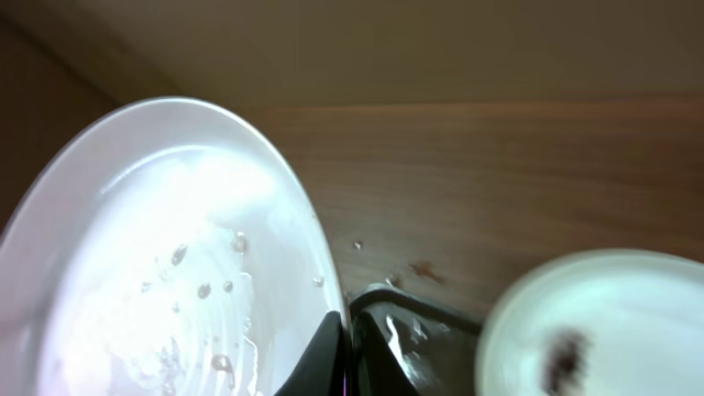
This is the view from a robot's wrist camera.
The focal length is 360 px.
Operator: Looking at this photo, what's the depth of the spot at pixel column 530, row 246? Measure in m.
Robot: approximately 0.315 metres
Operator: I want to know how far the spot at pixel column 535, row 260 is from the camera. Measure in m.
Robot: approximately 0.308 metres
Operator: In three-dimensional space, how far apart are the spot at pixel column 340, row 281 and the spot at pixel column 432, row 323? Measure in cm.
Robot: approximately 11.8 centimetres
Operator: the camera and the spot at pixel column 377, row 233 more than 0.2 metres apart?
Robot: yes
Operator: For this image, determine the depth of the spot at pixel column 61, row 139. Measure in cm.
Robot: approximately 69.0 centimetres
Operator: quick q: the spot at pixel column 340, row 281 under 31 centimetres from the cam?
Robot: no
